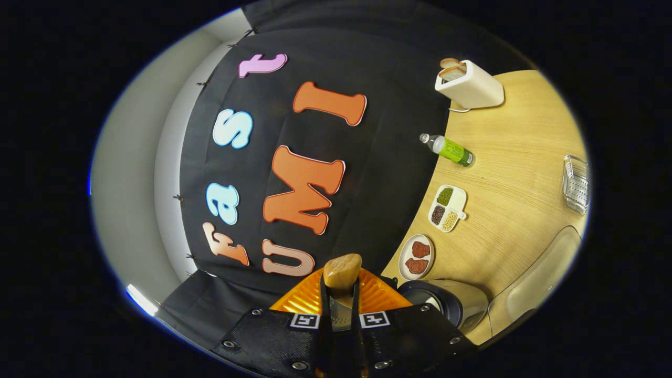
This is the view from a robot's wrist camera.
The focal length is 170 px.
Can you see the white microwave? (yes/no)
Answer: No.
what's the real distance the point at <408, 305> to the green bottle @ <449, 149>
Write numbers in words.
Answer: Forty-eight centimetres.
